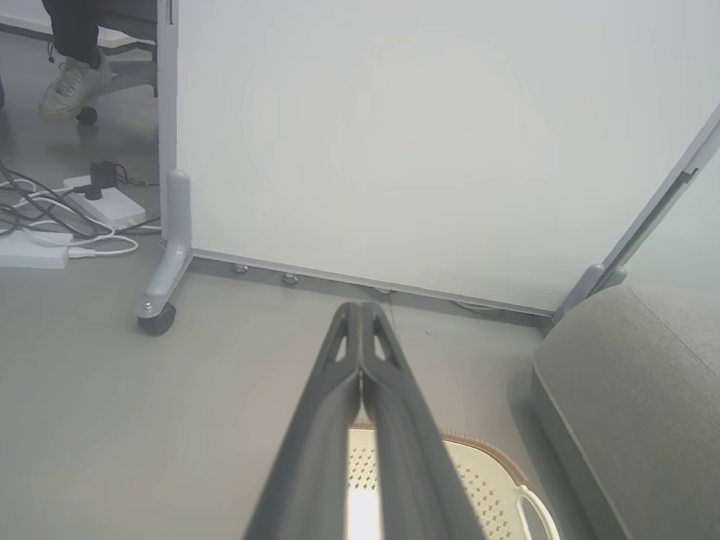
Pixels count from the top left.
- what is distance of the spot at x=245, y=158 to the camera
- approx. 66.4 cm
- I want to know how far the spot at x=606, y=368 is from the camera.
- approx. 53.3 cm
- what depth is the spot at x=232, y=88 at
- approx. 59.7 cm
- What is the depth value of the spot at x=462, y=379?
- approx. 77.4 cm
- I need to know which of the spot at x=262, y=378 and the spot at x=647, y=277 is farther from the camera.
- the spot at x=647, y=277
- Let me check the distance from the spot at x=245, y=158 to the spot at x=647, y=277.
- approx. 99.7 cm
